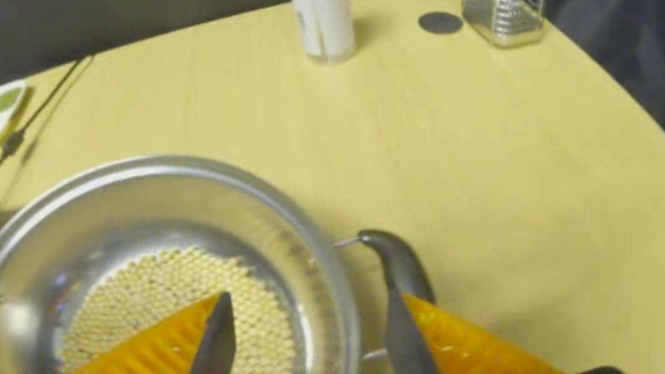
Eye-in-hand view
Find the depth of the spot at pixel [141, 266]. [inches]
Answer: 11.7 in
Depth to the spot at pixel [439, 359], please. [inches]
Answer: 4.1 in
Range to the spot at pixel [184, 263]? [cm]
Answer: 29.6 cm
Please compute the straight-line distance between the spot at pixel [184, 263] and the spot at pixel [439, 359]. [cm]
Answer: 24.0 cm
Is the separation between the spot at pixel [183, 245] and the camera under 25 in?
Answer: yes
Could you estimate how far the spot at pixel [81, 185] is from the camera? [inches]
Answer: 10.1 in
